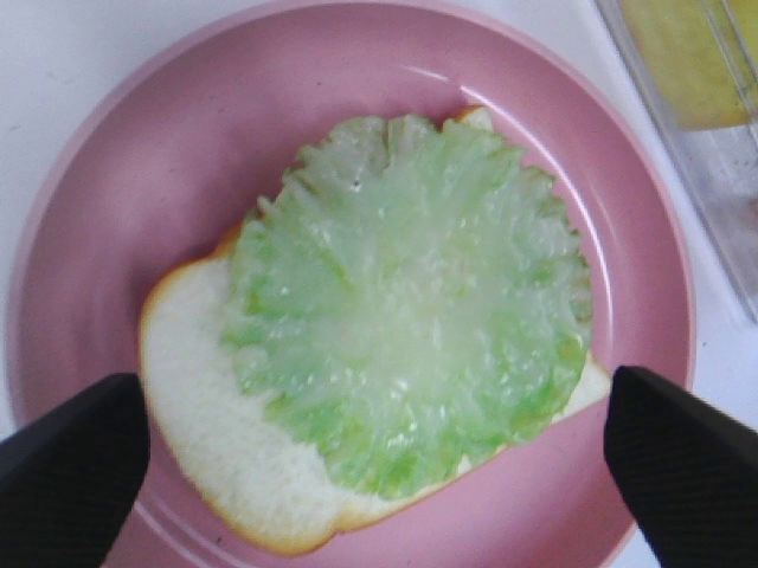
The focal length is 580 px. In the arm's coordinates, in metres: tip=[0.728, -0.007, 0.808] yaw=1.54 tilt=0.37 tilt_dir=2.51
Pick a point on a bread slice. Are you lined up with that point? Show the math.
Bread slice: pixel (262, 479)
Going straight down, the gripper lands at: (334, 356)
Gap right in the image ≈ -0.020 m
Gap up in the image ≈ -0.037 m
Image right, in the arm's axes = (cos(yaw), sin(yaw)) = (cos(1.54), sin(1.54)) = (0.031, 1.000)
Image up, in the arm's axes = (-sin(yaw), cos(yaw)) = (-1.000, 0.031)
Move = gap right · image right + gap up · image up = -0.020 · (0.031, 1.000) + (-0.037) · (-1.000, 0.031) = (0.036, -0.021) m
New position = tip + move = (0.728, -0.007) + (0.036, -0.021) = (0.764, -0.028) m
Distance to move = √(0.036² + (-0.021)²) = 0.042 m
Lined up (within 0.02 m)? 0.042 ≥ 0.02, so no
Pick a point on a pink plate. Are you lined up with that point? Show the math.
Pink plate: pixel (172, 159)
Going straight down, the gripper lands at: (334, 356)
Gap right in the image ≈ -0.046 m
Gap up in the image ≈ 0.058 m
Image right, in the arm's axes = (cos(yaw), sin(yaw)) = (cos(1.54), sin(1.54)) = (0.031, 1.000)
Image up, in the arm's axes = (-sin(yaw), cos(yaw)) = (-1.000, 0.031)
Move = gap right · image right + gap up · image up = -0.046 · (0.031, 1.000) + 0.058 · (-1.000, 0.031) = (-0.059, -0.044) m
New position = tip + move = (0.728, -0.007) + (-0.059, -0.044) = (0.669, -0.051) m
Distance to move = √((-0.059)² + (-0.044)²) = 0.074 m
Lined up (within 0.02 m)? 0.074 ≥ 0.02, so no
